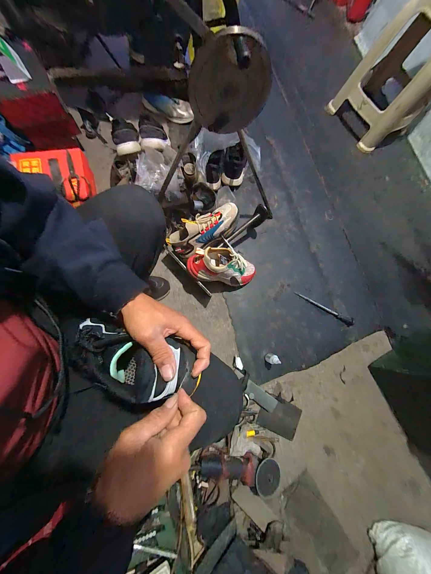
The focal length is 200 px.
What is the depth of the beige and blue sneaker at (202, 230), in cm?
66.5
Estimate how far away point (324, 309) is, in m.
0.789
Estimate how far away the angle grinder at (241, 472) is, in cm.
61.7
